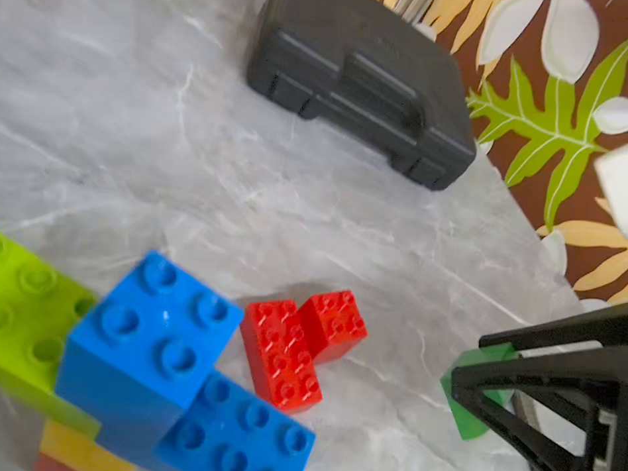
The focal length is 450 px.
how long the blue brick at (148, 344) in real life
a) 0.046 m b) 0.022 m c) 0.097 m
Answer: a
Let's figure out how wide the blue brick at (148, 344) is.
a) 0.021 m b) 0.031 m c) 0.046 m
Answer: b
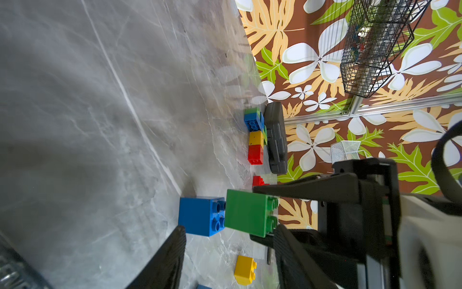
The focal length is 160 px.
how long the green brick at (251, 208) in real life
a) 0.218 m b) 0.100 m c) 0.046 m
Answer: c
